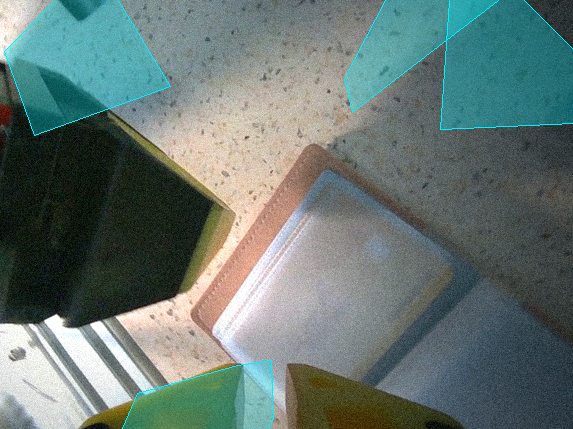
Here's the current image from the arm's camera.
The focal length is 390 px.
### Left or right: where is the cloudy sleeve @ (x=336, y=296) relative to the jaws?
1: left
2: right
2

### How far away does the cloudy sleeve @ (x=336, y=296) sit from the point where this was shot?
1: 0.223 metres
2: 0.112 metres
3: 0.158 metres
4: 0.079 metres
3

